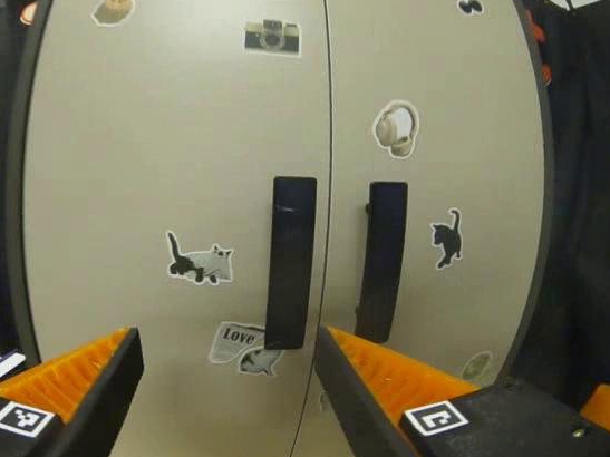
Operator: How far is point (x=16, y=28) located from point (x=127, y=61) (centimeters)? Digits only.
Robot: 60.3
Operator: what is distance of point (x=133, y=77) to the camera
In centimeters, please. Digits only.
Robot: 20.6
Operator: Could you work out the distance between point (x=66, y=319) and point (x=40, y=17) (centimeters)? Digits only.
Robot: 27.7
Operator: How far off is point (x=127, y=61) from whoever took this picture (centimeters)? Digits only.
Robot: 20.2
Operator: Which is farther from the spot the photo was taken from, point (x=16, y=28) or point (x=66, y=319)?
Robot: point (x=16, y=28)
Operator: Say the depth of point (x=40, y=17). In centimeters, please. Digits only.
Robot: 17.3
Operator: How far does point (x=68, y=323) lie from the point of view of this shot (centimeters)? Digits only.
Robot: 22.0
